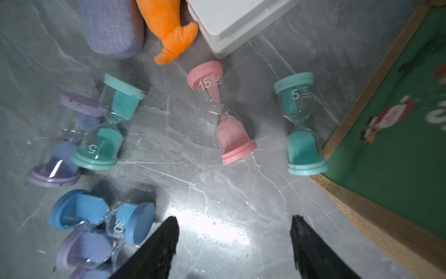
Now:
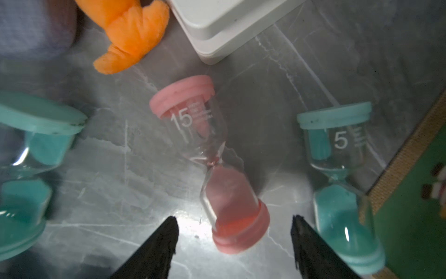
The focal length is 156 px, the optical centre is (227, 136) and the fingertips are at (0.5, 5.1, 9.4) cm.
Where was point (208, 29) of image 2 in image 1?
[220, 35]
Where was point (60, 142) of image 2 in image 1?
[132, 104]
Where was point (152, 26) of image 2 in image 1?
[188, 36]
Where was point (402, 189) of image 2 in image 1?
[348, 136]
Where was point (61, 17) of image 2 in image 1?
[139, 34]
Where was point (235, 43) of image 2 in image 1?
[236, 44]
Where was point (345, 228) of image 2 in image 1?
[303, 152]
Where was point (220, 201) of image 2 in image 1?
[226, 134]
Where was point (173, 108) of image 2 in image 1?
[200, 78]
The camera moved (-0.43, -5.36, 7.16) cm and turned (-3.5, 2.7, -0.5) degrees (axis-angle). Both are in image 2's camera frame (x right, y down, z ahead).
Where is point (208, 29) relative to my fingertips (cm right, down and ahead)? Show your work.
Same point in image 1: (220, 35)
Lens distortion: small
With the camera's turn undone = (220, 35) rotated by (3.5, -2.7, 0.5) degrees = (213, 20)
Parallax in y = 20 - 29 = -9 px, too small to triangulate
Estimated depth ≈ 7.8 cm
Right of the camera ≈ -1.0 cm
Down from the camera ≈ -5.0 cm
Offset = (right, down, depth) - fingertips = (-1.0, -5.0, 7.8) - (0.5, 5.1, 9.4) = (-1.5, -10.1, -1.6) cm
Between the fingers? no
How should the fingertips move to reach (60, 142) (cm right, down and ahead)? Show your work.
Same point in image 1: (132, 104)
Lens distortion: small
With the camera's turn undone = (132, 104) rotated by (3.5, -2.7, 0.5) degrees = (120, 92)
Parallax in x = 120 - 60 = 60 px
Pixels from centre = 120 - 227 = -107 px
Depth = (focal length × move right - pixels from centre × move ahead) / parallax = (156 × (-0.43) - (-107) × 7.16) / 60 = (-67.08 - (-766.12)) / 60 = 699.04 / 60 = 11.7 cm
Right of the camera = (x - centre x) × depth / focal length = (60 - 227) × 11.7 / 156 = -12.5 cm
Down from the camera = (y - centre y) × depth / focal length = (142 - 136) × 11.7 / 156 = 0.4 cm
Offset = (right, down, depth) - fingertips = (-12.5, 0.4, 11.7) - (0.5, 5.1, 9.4) = (-13.0, -4.7, 2.3) cm
Between the fingers? no
